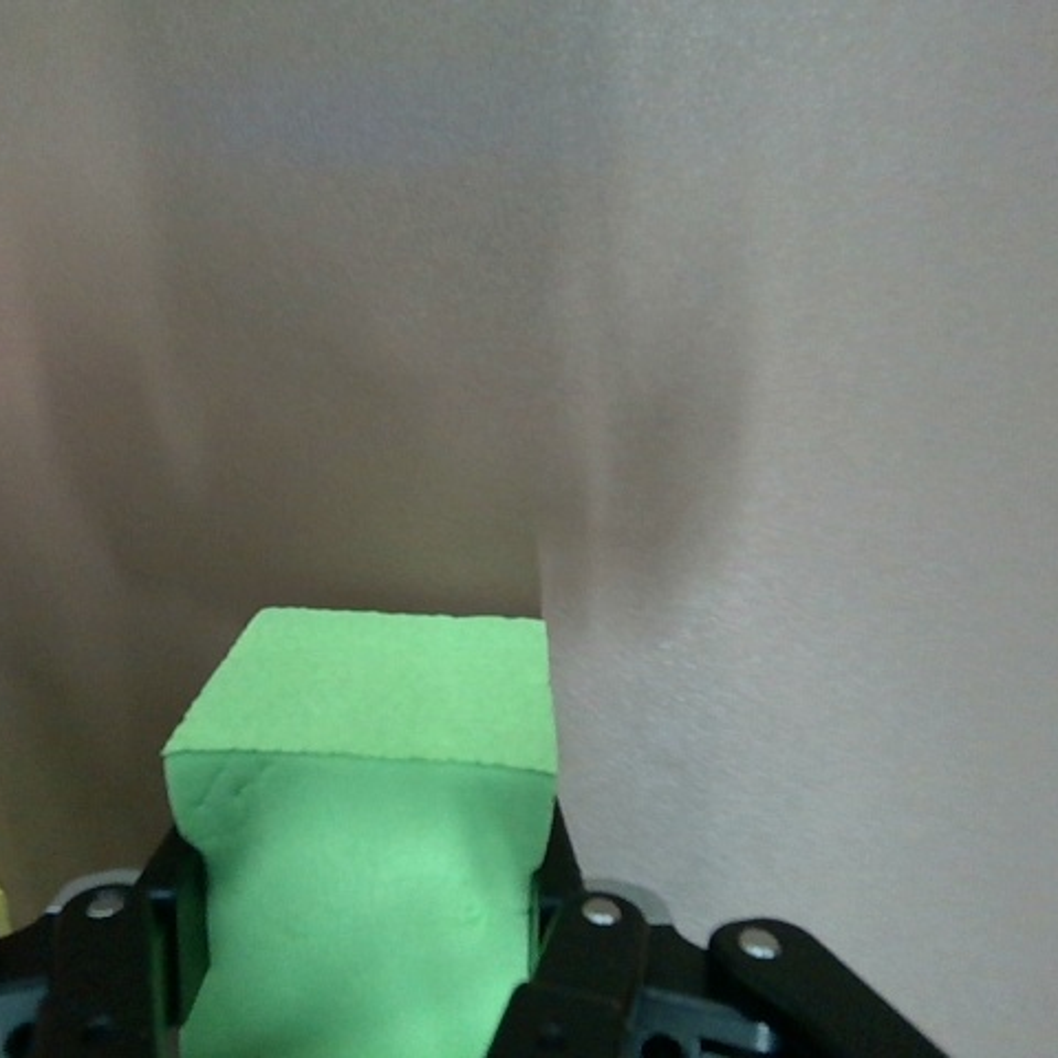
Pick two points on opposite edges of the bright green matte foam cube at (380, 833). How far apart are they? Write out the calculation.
Actual size ≈ 5.6 cm
Opposite edges: (184, 833), (547, 833)
Size in the image = 547 - 184 = 363 px
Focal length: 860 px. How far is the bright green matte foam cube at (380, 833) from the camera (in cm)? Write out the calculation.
Depth = focal length × actual size / size in the image = 860 × 5.6 / 363 = 13.3 cm
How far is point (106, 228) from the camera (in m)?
0.176
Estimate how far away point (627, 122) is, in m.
0.155
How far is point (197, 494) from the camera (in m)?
0.190
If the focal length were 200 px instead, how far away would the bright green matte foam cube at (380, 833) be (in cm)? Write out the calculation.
Depth = focal length × actual size / size in the image = 200 × 5.6 / 363 = 3.1 cm
